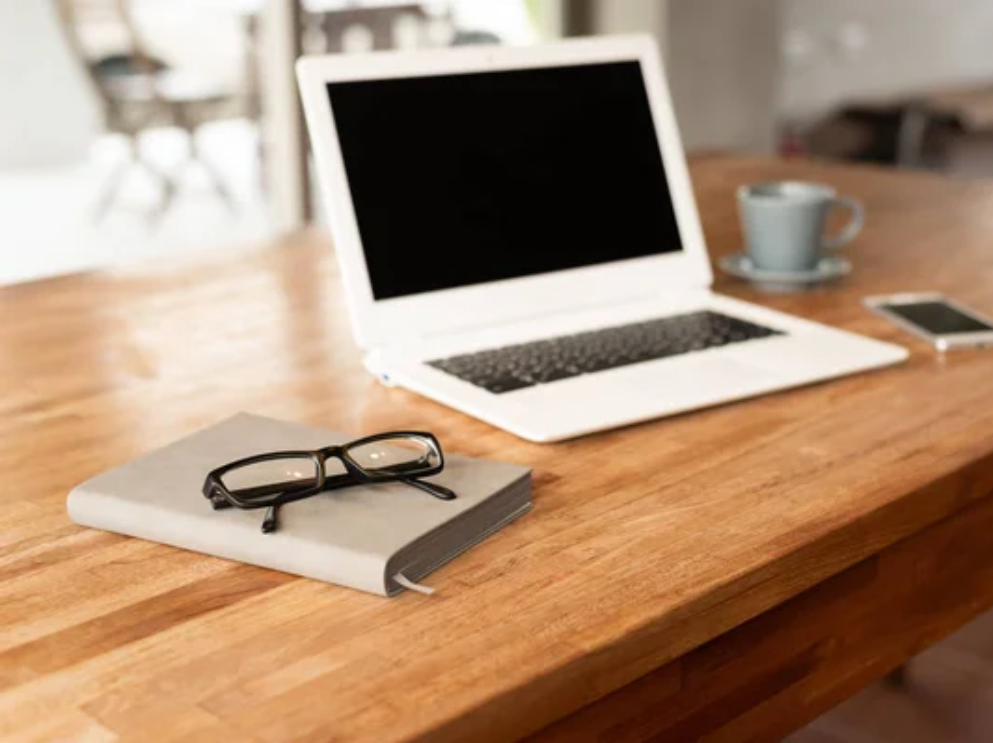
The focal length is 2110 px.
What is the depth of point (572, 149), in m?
1.52
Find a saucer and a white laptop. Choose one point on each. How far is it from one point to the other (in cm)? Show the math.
Saucer: pixel (785, 278), depth ≈ 162.7 cm
White laptop: pixel (539, 239), depth ≈ 149.4 cm
Difference across the image ≈ 19.0 cm
Depth difference = 162.7 − 149.4 = 13.3 cm
Distance = √(difference across the image² + depth difference²) = √(19.0² + 13.3²) = 23.2 cm
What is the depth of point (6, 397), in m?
1.38
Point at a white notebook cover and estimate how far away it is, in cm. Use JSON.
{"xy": [306, 526], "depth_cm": 113.9}
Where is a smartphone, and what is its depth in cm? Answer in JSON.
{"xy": [941, 321], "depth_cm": 152.0}
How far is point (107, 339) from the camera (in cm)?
150.2
